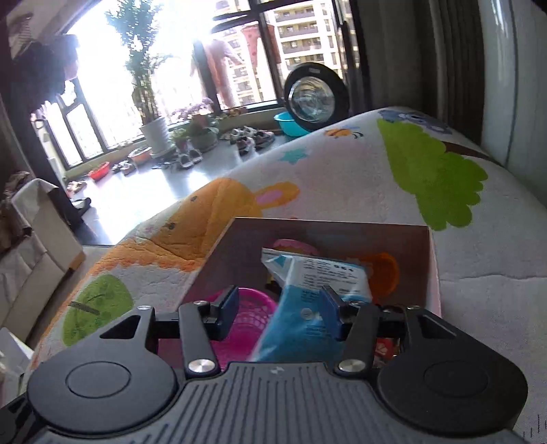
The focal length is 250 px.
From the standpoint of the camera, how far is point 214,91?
90.47 inches

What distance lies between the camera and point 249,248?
26.2 cm

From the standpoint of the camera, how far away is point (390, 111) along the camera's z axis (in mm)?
484

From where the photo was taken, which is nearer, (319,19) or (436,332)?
(436,332)

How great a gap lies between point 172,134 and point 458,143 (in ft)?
8.498

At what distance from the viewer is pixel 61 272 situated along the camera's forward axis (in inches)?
44.37

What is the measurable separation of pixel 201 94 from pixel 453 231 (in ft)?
8.803

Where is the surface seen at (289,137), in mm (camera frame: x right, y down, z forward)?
(98, -743, 2001)

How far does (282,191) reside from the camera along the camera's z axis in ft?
1.200

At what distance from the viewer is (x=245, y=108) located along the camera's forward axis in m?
2.333

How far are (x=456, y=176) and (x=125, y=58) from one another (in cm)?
295.4

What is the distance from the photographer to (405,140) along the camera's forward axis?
373 millimetres

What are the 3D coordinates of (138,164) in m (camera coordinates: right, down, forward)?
(-1.557, -0.722, 2.522)

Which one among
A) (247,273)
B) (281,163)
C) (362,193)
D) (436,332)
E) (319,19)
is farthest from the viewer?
(319,19)

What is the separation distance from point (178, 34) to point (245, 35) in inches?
26.96

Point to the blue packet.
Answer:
[308,307]

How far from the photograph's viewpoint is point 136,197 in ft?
6.110

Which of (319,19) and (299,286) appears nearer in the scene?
(299,286)
